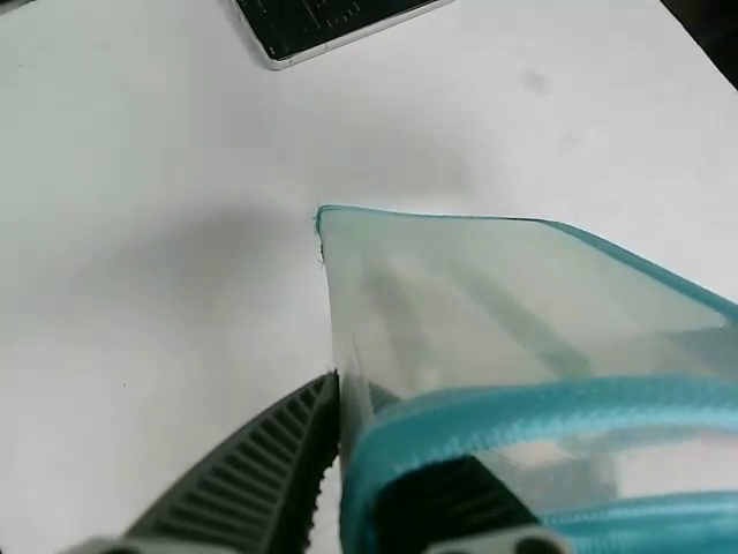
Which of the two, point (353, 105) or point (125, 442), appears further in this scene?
point (353, 105)

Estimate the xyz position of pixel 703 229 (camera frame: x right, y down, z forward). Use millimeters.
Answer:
(247, -37, 386)

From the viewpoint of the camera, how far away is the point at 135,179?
34.2cm

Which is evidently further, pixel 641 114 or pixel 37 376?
pixel 641 114

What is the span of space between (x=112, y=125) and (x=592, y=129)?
343 mm

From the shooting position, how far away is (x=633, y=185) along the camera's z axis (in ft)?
1.273

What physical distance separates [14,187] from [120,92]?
0.092 meters

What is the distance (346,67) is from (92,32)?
17.9 centimetres

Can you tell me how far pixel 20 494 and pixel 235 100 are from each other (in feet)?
0.901

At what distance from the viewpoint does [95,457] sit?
0.296 metres

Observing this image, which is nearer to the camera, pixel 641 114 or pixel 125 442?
pixel 125 442

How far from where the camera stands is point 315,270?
1.120 ft

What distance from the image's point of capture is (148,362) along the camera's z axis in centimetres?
31.3

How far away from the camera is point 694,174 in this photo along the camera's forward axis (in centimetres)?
39.6

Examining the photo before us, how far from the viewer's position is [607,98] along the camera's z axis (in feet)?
1.325

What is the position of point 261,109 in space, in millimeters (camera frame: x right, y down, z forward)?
(-76, -119, 366)

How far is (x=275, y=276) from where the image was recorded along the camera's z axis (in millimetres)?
337
